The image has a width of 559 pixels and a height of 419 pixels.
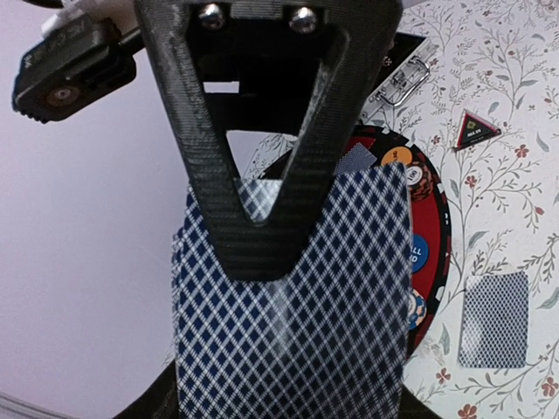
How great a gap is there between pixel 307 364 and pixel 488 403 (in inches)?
9.66

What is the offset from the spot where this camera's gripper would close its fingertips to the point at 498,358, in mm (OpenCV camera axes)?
(194, 83, 94)

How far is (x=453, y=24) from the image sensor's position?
1.391 ft

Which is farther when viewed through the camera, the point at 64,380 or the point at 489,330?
the point at 64,380

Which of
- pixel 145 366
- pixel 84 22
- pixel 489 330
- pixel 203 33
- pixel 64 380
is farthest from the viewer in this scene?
pixel 145 366

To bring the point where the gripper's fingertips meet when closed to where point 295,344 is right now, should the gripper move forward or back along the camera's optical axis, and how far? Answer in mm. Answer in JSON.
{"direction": "back", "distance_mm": 30}

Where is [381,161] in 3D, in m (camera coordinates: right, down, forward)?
(0.150, -0.063, 0.409)

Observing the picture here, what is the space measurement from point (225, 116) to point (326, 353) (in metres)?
0.106

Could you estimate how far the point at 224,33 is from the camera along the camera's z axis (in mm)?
63

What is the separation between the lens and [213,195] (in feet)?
0.214

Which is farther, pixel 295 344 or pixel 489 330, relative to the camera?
pixel 489 330

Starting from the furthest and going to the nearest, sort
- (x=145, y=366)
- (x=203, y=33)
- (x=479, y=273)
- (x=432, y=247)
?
(x=145, y=366)
(x=432, y=247)
(x=479, y=273)
(x=203, y=33)

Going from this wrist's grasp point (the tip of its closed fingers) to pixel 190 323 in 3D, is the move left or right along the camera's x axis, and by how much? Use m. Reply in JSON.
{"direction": "left", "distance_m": 0.021}

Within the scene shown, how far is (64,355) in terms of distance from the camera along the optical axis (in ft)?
1.435

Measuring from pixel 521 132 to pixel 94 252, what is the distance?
707 mm

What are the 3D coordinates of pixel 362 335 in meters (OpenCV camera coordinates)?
(0.020, 0.030, 0.063)

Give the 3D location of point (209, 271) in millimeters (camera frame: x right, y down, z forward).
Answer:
(-16, 16, 70)

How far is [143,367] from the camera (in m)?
0.541

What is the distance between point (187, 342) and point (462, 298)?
27.6cm

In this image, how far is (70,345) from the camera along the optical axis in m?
0.449

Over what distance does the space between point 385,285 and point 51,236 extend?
0.591 metres

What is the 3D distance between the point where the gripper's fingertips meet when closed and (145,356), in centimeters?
60.1

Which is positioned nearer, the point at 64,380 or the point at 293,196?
the point at 293,196

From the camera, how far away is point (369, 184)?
0.067 metres

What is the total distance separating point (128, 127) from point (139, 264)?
28.1cm

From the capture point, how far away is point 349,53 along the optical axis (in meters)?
0.060

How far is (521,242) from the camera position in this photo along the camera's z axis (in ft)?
0.721
